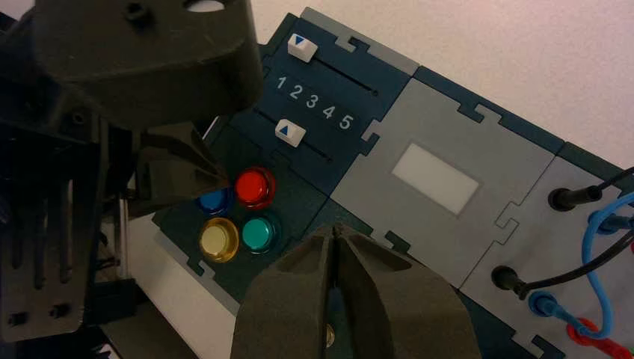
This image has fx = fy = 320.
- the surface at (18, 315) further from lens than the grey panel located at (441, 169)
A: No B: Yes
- A
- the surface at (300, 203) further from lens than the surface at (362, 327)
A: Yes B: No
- A
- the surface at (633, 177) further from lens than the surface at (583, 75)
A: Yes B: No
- B
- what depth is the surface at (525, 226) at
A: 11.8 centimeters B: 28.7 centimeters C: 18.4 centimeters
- C
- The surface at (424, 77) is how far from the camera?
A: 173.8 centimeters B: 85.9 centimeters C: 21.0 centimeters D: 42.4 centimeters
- C
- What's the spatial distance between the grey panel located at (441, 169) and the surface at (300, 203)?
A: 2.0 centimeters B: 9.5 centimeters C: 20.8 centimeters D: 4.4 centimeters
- B
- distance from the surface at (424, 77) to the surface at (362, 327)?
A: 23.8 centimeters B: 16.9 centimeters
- B
